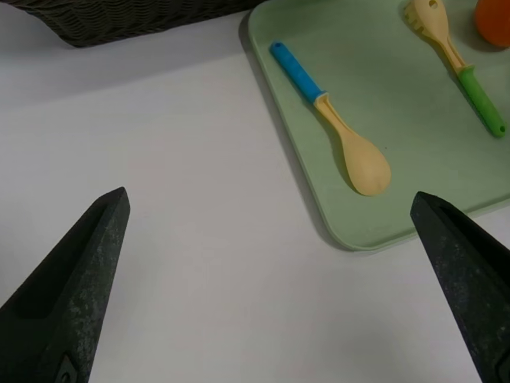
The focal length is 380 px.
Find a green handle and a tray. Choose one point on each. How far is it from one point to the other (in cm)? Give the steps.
Green handle: at (478, 96), depth ~ 37.7 cm
Tray: at (368, 59), depth ~ 38.9 cm
Difference across the image ~ 11.5 cm
Depth difference = 38.9 - 37.7 = 1.2 cm
Distance = sqrt(difference across the image**2 + depth difference**2) = sqrt(11.5**2 + 1.2**2) = 11.6 cm
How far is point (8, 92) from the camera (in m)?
0.349
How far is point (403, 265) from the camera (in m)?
0.334
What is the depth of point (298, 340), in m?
0.309
